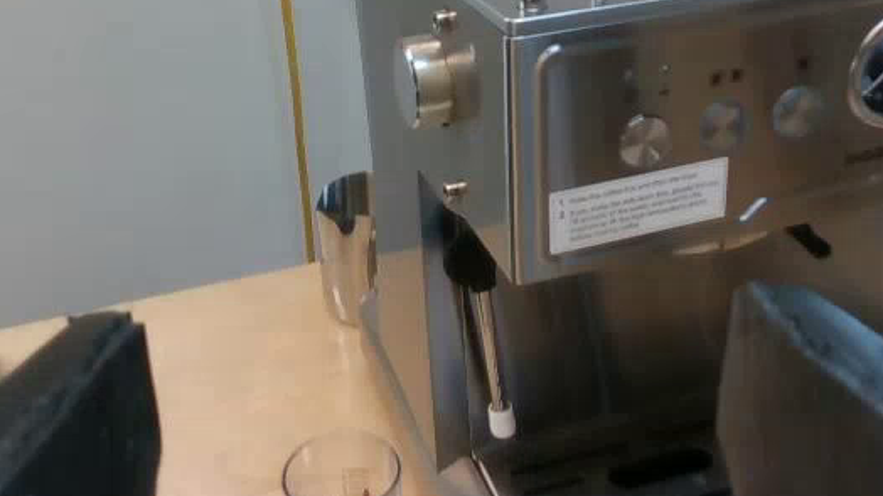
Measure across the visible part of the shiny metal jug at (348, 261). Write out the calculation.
True span: about 10.8 cm
Edges: (342, 175), (353, 325)
Apparent span = sqrt((353 - 342)^2 + (325 - 175)^2) = 150 px
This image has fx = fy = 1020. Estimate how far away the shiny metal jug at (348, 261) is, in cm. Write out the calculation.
Distance = focal length * true span / apparent span = 1020 * 10.8 / 150 = 73.4 cm
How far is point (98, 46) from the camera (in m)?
1.180
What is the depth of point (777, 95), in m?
0.365
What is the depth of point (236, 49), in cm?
122.9
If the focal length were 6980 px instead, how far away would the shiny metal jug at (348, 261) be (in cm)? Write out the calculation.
Distance = focal length * true span / apparent span = 6980 * 10.8 / 150 = 502.6 cm
